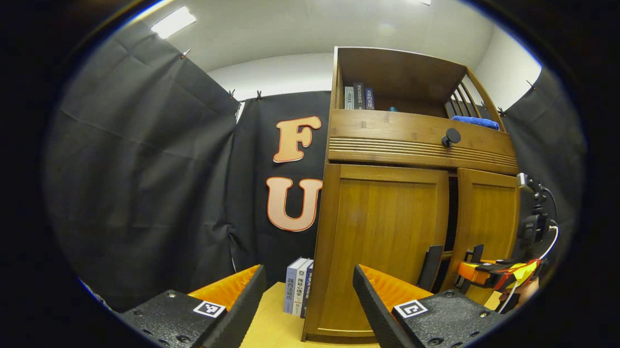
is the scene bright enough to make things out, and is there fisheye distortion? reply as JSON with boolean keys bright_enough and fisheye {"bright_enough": true, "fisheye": true}
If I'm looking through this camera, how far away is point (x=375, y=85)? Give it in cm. 69 cm.
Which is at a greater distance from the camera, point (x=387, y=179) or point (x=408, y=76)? Point (x=408, y=76).
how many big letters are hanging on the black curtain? two letters
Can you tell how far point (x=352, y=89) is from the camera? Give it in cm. 62 cm.
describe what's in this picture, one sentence A fisheye view over two gripper fingers shows a brown wooden cabinet with books and a blue item on its open top shelf, next to black curtains with big orange-edged letters on them.
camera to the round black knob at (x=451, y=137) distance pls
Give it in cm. 29 cm.
